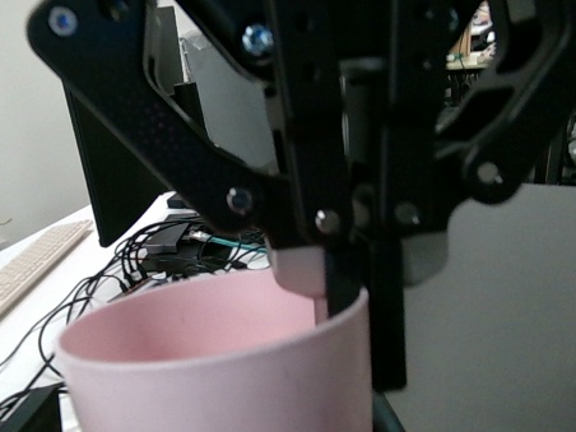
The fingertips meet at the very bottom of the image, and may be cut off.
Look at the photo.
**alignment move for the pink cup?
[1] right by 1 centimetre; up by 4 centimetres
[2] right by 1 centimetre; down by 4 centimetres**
[1] right by 1 centimetre; up by 4 centimetres

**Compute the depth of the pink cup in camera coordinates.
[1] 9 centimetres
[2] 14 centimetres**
[1] 9 centimetres

